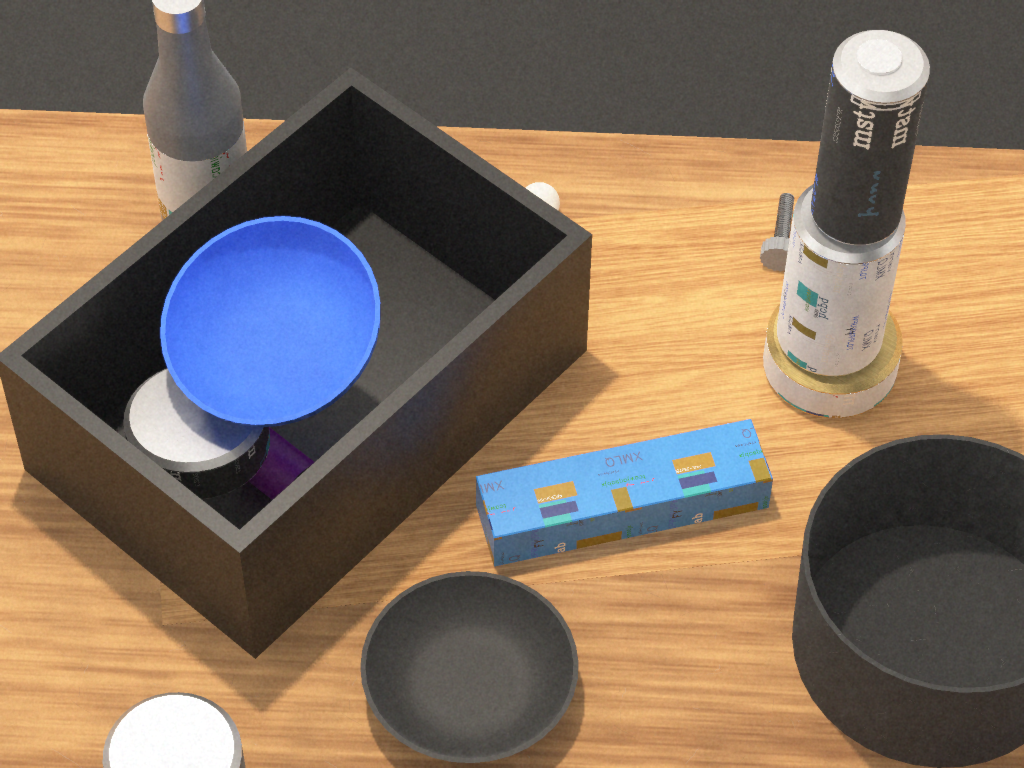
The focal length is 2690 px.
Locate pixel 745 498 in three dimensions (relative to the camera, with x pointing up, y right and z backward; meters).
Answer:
(-0.069, 0.142, -1.633)

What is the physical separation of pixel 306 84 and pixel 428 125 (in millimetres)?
1123

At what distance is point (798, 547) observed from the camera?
1634 millimetres

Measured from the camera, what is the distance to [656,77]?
2777 millimetres

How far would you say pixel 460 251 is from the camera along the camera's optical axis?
172.7 centimetres

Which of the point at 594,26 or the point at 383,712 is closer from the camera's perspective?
the point at 383,712

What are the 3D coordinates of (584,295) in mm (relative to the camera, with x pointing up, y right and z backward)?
(55, 45, -1663)

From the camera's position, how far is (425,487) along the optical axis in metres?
1.640

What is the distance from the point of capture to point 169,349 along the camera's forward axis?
1591 mm

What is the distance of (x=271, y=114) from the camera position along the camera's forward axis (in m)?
2.746

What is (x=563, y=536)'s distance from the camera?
1.616 metres

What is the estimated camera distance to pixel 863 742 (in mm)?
1553

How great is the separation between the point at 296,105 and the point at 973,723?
1420 millimetres

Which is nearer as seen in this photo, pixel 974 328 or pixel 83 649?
pixel 83 649

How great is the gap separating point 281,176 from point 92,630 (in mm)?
307

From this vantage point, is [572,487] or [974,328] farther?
[974,328]

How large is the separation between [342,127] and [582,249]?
191 millimetres
